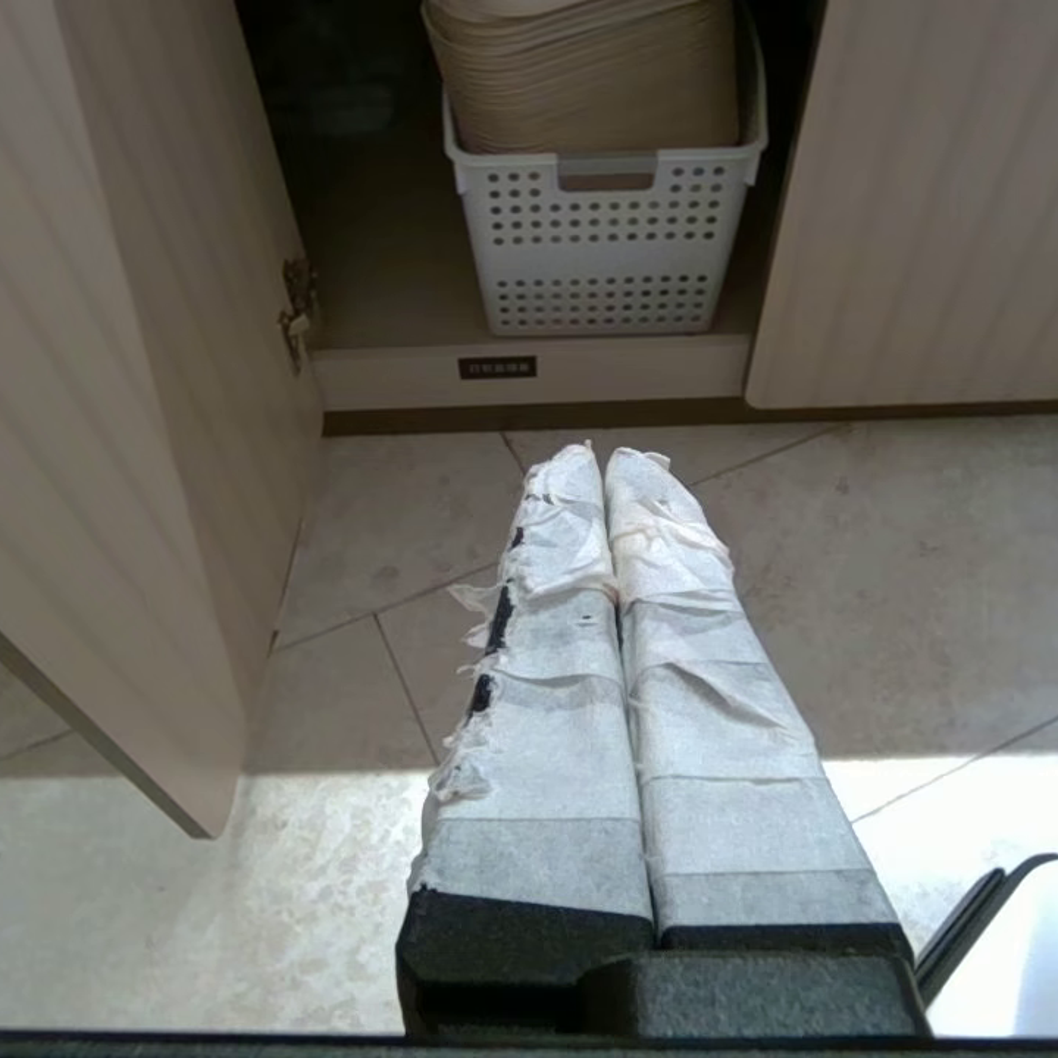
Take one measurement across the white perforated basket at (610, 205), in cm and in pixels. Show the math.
True size: about 23.8 cm
Edges: (470, 234), (755, 176)
Size in pixels = sqrt((755 - 470)^2 + (234 - 176)^2) = 291 px
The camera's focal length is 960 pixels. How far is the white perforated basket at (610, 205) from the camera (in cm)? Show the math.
Depth = focal length * true size / size in pixels = 960 * 23.8 / 291 = 78.5 cm
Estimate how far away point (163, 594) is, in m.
0.588
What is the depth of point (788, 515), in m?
0.882
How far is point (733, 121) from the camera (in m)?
0.793
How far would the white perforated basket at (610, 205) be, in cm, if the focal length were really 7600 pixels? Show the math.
Depth = focal length * true size / size in pixels = 7600 * 23.8 / 291 = 621.6 cm
